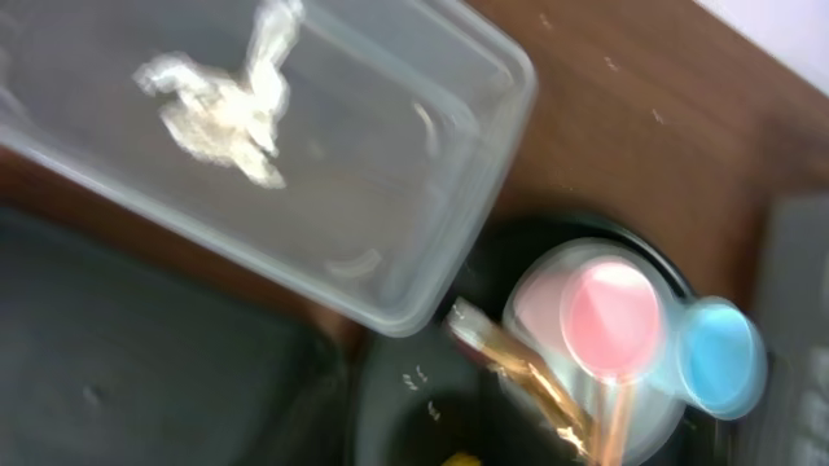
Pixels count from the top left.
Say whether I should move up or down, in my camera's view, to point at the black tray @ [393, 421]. down
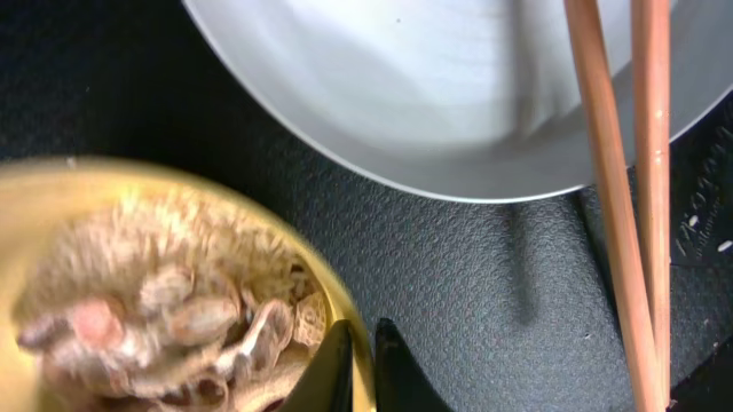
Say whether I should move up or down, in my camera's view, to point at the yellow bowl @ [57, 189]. up
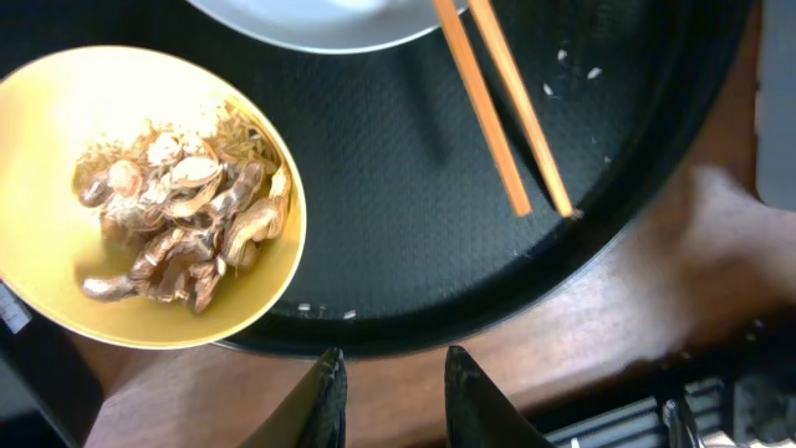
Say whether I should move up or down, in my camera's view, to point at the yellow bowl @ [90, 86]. up
